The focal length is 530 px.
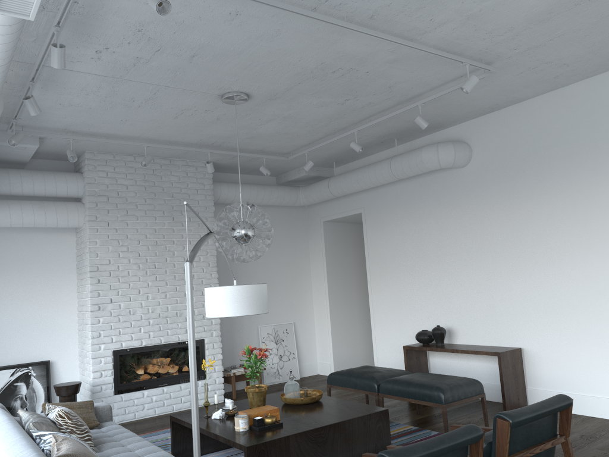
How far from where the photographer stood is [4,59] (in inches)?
112

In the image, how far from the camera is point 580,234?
202 inches

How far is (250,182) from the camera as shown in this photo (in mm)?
8270

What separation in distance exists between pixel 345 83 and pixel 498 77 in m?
1.43

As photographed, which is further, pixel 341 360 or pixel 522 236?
pixel 341 360

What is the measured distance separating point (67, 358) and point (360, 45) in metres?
5.07

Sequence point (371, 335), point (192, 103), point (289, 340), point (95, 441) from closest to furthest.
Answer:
point (95, 441) < point (192, 103) < point (289, 340) < point (371, 335)

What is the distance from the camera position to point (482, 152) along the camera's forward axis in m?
6.05

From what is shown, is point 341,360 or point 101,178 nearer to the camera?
point 101,178

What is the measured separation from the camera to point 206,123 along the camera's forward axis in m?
5.62

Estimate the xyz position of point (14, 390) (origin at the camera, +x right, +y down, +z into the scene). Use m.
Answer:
(-3.29, 1.84, 5.99)

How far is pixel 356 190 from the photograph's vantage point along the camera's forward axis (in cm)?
734

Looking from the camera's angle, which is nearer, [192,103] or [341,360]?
[192,103]

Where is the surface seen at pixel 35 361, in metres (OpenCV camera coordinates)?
(-3.18, 1.57, 6.23)

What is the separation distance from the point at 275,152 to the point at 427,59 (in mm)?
3006

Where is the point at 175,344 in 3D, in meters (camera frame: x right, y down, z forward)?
(-1.62, 1.45, 6.63)

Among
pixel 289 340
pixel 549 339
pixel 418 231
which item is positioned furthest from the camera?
pixel 289 340

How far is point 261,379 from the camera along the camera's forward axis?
26.0 feet

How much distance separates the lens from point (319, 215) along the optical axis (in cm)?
857

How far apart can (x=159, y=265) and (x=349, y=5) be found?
4.29 meters

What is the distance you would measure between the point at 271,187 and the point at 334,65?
147 inches

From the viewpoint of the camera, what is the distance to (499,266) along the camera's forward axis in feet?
19.2

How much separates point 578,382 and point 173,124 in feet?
15.9
